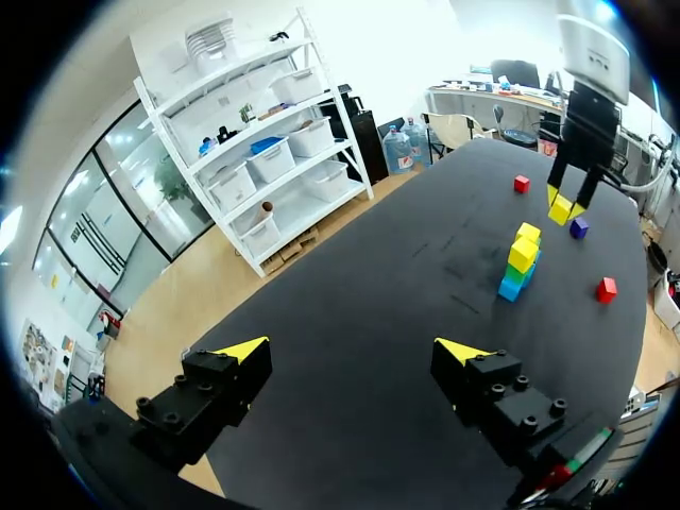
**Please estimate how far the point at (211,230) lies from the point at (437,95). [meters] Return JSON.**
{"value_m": 3.46}

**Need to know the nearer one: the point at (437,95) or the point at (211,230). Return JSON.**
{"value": "point at (437,95)"}

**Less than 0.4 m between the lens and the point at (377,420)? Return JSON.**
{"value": true}

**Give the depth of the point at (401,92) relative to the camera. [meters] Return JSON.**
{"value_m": 1.93}

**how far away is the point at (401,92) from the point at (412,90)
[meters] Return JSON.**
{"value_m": 0.19}

